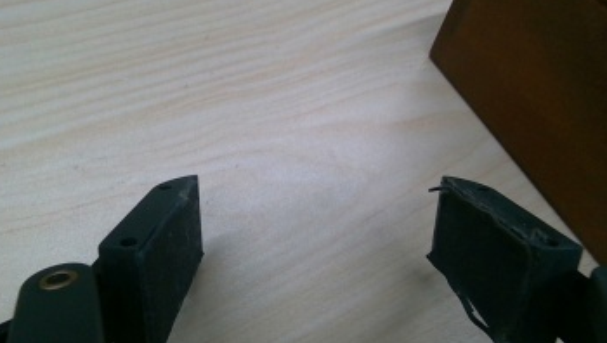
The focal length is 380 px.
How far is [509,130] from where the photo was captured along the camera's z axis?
0.128m

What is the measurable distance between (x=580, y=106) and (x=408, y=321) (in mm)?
74

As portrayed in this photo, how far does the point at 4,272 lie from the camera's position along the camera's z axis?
3.86 inches

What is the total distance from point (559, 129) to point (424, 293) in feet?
0.201

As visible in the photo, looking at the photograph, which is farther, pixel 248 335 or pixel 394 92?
pixel 394 92

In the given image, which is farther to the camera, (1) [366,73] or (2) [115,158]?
(1) [366,73]

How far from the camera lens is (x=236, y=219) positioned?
0.367ft

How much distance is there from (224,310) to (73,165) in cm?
6.8

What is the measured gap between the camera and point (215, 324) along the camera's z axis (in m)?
0.096

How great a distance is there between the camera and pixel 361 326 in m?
0.099

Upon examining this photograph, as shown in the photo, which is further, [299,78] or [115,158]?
[299,78]

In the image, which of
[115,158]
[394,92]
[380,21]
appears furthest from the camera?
[380,21]

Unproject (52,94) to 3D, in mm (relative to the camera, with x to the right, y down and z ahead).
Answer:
(-90, -28, 131)

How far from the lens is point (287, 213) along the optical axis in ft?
0.374

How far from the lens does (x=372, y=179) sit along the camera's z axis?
0.123 meters

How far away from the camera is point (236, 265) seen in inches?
4.12

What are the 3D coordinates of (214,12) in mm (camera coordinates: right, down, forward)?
(-38, -67, 160)

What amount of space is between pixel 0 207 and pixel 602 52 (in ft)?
0.551

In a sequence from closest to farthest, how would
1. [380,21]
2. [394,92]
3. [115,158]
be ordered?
1. [115,158]
2. [394,92]
3. [380,21]

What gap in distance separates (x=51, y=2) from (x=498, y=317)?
194mm

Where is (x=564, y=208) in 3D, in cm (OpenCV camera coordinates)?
(8.0, 1.1, 11.7)

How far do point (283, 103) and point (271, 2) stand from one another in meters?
0.058

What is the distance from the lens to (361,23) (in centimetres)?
16.3
